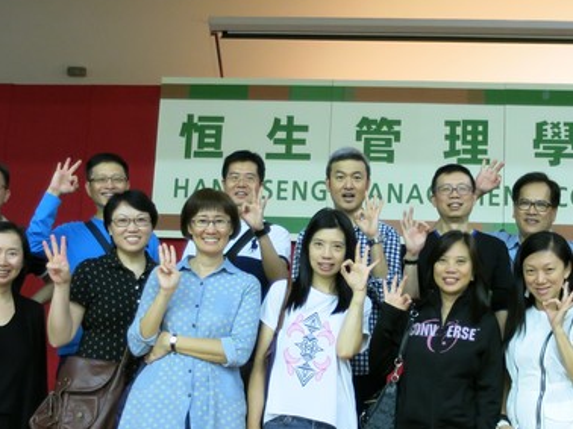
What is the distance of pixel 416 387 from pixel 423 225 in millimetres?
664

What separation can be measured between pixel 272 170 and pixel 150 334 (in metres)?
2.55

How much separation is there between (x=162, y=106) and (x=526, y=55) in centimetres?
296

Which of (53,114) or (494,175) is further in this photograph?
(53,114)

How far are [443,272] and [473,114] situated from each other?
2647 millimetres

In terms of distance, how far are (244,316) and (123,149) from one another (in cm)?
363

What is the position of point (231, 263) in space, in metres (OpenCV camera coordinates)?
(-0.18, 0.17, 2.90)

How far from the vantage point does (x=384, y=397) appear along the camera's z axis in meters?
2.58

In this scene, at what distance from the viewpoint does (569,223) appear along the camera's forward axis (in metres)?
4.80

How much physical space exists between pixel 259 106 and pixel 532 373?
9.70 feet

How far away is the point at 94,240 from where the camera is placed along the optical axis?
125 inches

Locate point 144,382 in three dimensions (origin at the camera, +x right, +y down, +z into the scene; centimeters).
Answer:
(-42, 50, 258)

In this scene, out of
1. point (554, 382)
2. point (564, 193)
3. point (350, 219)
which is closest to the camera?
point (554, 382)

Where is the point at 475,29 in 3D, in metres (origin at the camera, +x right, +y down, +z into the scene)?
(1.12, -1.10, 4.94)

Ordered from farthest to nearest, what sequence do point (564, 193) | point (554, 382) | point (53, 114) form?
1. point (53, 114)
2. point (564, 193)
3. point (554, 382)

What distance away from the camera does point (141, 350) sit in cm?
259

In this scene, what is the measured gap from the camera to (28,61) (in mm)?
7075

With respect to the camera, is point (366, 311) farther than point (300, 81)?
No

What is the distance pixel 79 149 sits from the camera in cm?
606

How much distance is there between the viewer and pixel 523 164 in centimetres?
488

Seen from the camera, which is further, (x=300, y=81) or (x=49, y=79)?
(x=49, y=79)

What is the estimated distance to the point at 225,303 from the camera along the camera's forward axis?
104 inches

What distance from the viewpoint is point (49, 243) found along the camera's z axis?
3012mm
